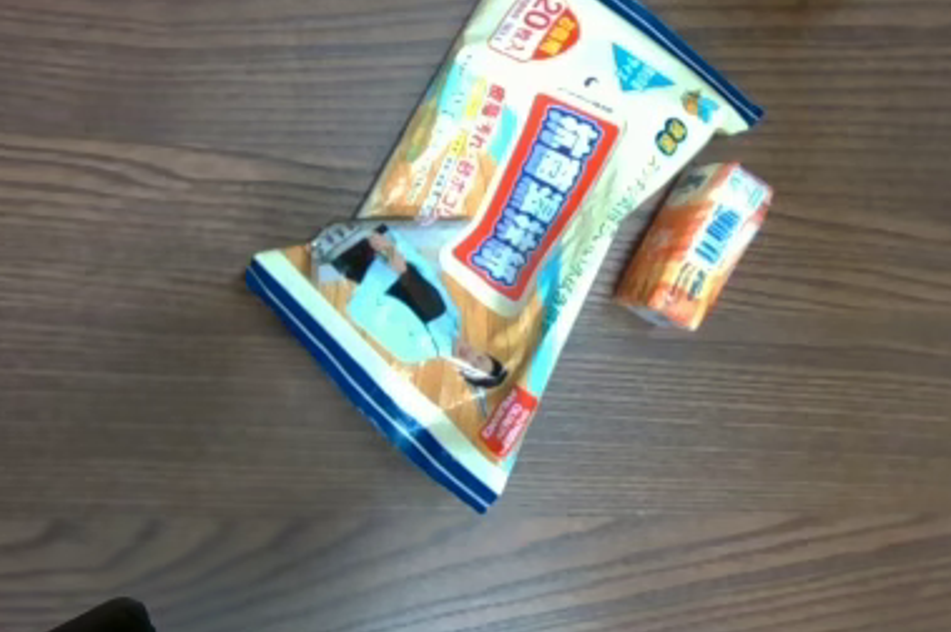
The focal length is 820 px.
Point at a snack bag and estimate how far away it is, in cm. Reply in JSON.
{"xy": [430, 294], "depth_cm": 33.5}
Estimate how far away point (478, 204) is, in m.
0.354
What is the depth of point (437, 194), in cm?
35.4
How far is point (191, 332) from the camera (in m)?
0.354
